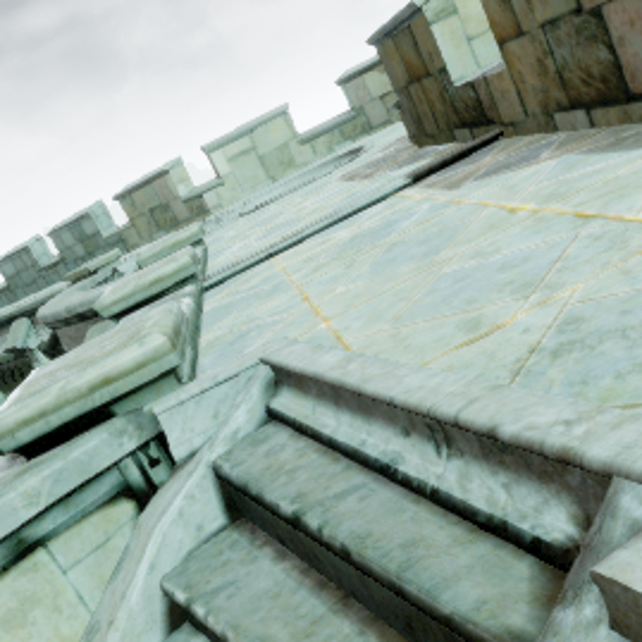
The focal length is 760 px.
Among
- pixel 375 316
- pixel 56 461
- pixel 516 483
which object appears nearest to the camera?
pixel 516 483

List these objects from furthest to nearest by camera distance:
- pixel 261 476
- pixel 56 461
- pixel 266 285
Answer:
pixel 266 285, pixel 56 461, pixel 261 476

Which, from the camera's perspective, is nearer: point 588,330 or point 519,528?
point 519,528

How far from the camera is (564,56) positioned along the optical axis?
5300 mm

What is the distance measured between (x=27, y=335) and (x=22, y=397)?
15.6 m

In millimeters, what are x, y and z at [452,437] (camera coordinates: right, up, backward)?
(350, -314, -2011)

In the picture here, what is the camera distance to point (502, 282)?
3106 millimetres

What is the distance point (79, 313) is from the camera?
11.2 metres

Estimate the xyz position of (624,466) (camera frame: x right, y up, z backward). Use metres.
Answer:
(0.56, -0.27, -1.40)

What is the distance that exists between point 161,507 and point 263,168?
638 inches

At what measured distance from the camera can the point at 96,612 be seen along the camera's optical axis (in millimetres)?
3237

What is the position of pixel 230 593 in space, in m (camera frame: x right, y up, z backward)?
(-0.33, -1.01, -2.78)

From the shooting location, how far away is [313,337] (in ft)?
12.1

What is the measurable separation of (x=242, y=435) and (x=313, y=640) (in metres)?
1.17

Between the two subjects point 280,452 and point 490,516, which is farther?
point 280,452

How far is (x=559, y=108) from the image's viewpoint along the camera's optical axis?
5.72 metres

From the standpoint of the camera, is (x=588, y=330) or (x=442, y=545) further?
(x=588, y=330)

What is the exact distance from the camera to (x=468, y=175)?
6.02m

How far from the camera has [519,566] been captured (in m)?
1.67

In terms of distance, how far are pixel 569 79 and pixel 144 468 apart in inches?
155

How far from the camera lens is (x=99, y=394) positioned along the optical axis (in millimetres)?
3369

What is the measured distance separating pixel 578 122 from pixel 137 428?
3.90 m

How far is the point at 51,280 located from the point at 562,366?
76.5ft
